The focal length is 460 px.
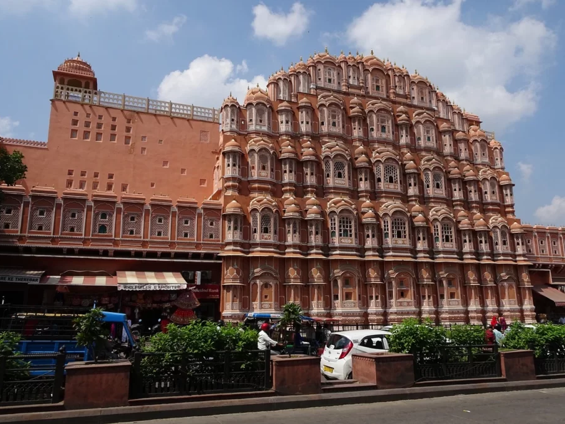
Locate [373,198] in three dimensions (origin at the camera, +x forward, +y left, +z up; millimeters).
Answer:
(31816, -6392, 941)

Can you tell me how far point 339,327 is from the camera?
89.1 feet

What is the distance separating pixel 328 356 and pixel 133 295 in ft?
46.4

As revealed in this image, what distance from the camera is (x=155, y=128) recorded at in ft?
103

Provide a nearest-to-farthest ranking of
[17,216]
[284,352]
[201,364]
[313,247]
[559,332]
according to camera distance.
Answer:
[201,364] < [559,332] < [284,352] < [17,216] < [313,247]

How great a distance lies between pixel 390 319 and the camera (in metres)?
28.7

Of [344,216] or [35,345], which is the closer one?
[35,345]

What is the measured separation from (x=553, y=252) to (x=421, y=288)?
1490cm

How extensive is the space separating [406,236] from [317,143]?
8828 millimetres

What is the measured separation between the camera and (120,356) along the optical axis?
13791mm

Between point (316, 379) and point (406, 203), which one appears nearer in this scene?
point (316, 379)

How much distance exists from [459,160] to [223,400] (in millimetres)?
32203

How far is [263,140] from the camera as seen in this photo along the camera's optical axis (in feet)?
96.7

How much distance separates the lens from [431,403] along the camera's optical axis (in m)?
10.1

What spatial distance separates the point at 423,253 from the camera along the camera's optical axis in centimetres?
3092

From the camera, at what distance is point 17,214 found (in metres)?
23.8

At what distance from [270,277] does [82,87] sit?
20855 mm

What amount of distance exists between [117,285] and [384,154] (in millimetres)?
19541

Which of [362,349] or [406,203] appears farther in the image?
[406,203]

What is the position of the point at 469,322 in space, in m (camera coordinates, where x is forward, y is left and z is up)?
(30.68, -12.78, -7.53)

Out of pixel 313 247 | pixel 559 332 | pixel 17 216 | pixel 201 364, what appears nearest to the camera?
pixel 201 364

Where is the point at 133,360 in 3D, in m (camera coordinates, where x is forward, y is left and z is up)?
(9.21, 2.98, -2.97)

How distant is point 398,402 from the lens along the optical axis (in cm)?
1010
